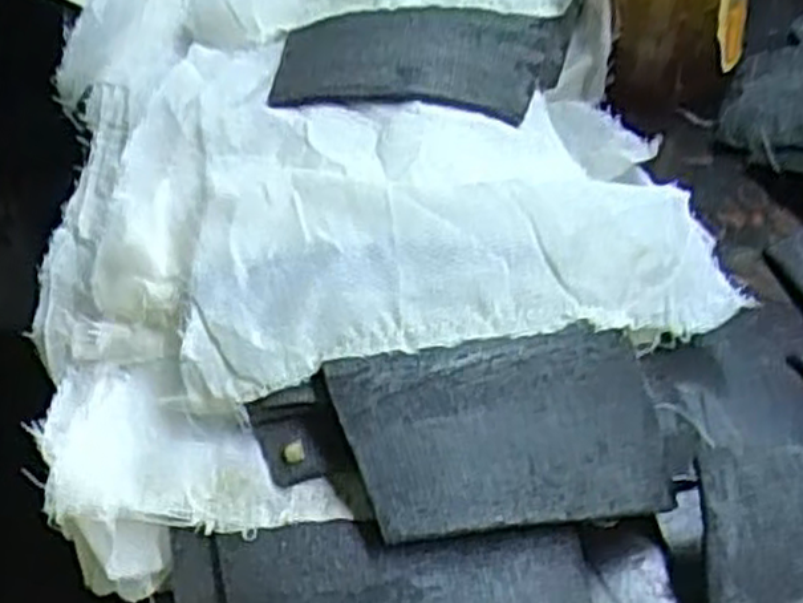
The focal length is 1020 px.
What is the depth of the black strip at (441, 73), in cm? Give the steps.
Edge pixels: (278, 66), (563, 66)
Physical size ≈ 12.1 cm
Size in the image = 563 - 278 = 285 px
Depth = focal length × physical size / size in the image = 1020 × 12.1 / 285 = 43.3 cm
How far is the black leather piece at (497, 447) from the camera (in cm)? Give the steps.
Edge pixels: (355, 460), (658, 415)
Physical size ≈ 9.6 cm
Size in the image = √((658 - 355)² + (460 - 415)²) = 306 px
Depth = focal length × physical size / size in the image = 1020 × 9.6 / 306 = 32.0 cm
